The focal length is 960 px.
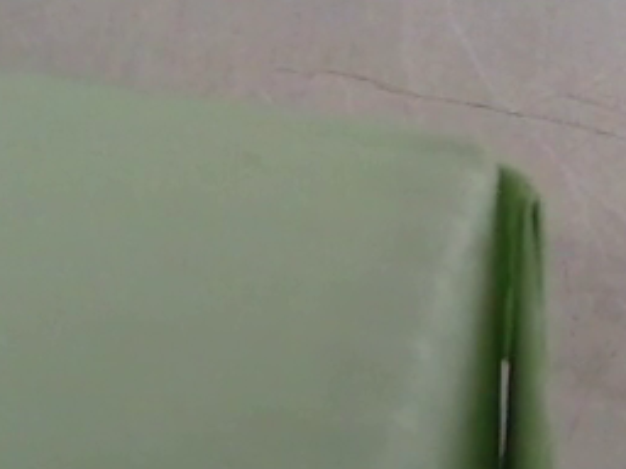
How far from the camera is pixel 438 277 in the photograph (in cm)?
15.4

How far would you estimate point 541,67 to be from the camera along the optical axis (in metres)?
0.18

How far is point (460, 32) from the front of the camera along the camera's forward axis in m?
0.19

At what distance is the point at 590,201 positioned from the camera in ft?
0.54

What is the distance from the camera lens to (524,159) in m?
0.17

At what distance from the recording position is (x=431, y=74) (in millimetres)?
186

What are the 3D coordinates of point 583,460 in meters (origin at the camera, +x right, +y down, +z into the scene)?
(0.041, 0.034, 0.139)

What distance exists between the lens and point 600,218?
0.16 metres

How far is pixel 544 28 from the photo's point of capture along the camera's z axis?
18.9 centimetres

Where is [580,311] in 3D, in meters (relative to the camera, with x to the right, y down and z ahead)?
(0.044, 0.012, 0.153)

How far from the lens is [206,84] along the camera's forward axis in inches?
7.60
